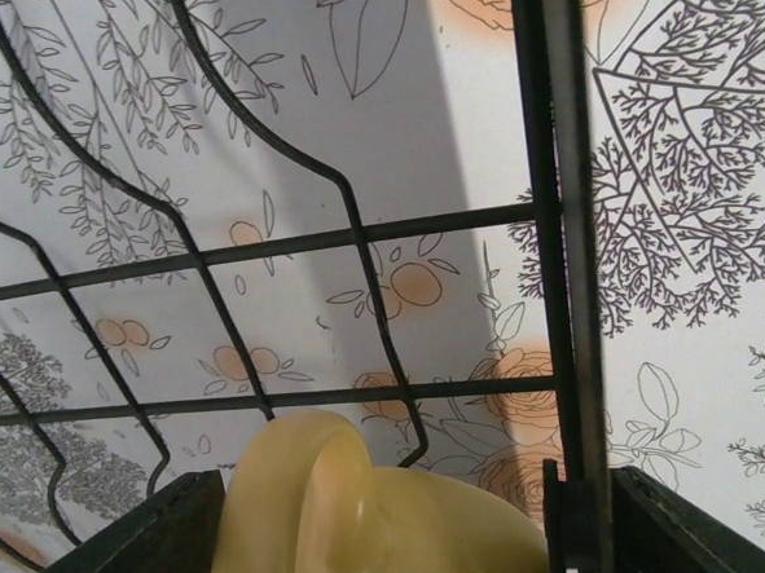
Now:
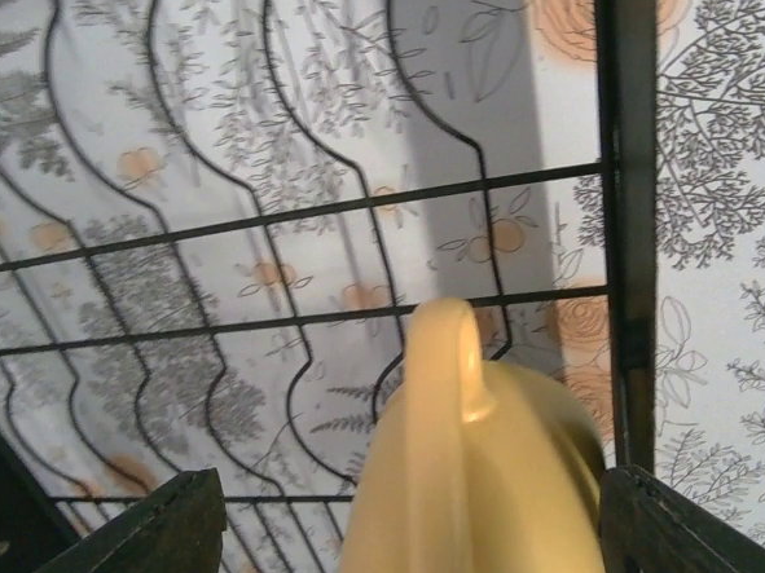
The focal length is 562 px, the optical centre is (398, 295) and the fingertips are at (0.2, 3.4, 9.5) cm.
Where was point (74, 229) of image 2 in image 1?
out of view
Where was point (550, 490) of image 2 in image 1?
out of view
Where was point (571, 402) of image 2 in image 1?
[513, 514]
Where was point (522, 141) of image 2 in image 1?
[428, 154]
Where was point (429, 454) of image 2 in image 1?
out of view
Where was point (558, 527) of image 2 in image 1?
out of view
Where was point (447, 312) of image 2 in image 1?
[307, 437]
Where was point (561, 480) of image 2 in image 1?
out of view
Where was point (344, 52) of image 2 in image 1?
[149, 27]
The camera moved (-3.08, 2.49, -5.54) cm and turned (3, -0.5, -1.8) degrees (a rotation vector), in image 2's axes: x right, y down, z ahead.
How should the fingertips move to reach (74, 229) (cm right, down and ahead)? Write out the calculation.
Match in image 1: out of view, so can't triangulate
Estimated depth ≈ 22.3 cm
Right of the camera ≈ -13.0 cm
Down from the camera ≈ -2.7 cm
From the fingertips = (right, down, depth) − fingertips = (-13.0, -2.7, 22.3) − (0.2, 3.4, 9.5) = (-13.2, -6.1, 12.8) cm
Between the fingers? no
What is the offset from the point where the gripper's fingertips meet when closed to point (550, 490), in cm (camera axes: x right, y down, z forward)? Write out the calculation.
Match in image 1: out of view, so can't triangulate
Estimated depth ≈ 13.7 cm
Right of the camera = (x − centre x) × depth ÷ focal length = (550 − 398) × 13.7 ÷ 562 = 3.7 cm
Down from the camera = (y − centre y) × depth ÷ focal length = (490 − 295) × 13.7 ÷ 562 = 4.8 cm
From the fingertips = (right, down, depth) − fingertips = (3.7, 4.8, 13.7) − (0.2, 3.4, 9.5) = (3.5, 1.4, 4.2) cm
Between the fingers? no
